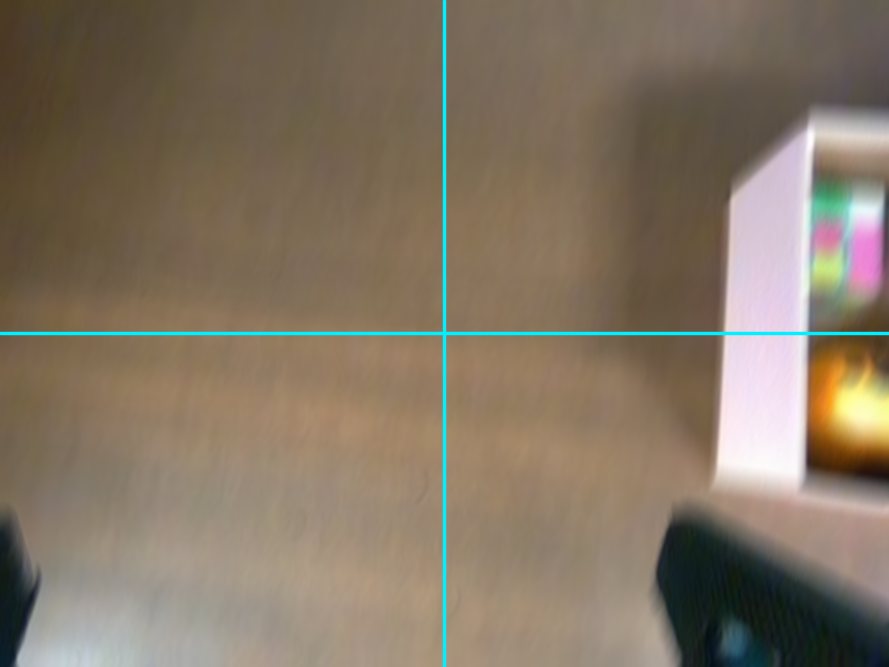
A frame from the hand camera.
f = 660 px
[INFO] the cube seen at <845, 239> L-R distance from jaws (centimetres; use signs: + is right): 27.4
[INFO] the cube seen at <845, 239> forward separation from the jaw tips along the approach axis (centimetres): 27.6
